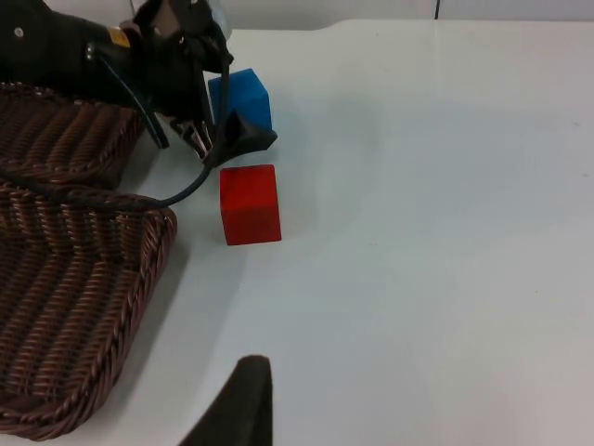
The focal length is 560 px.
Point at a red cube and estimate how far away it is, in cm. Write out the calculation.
Pixel: (248, 188)
Opposite edges: (245, 167), (253, 242)
Span in pixels = sqrt((253 - 245)^2 + (242 - 167)^2) = 75 px
True span ≈ 6.5 cm
Distance = focal length * true span / span in pixels = 560 * 6.5 / 75 = 48.5 cm
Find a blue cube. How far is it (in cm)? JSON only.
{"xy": [248, 95], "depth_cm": 55.3}
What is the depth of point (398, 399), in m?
0.400
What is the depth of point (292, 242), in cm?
49.6
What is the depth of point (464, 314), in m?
0.441
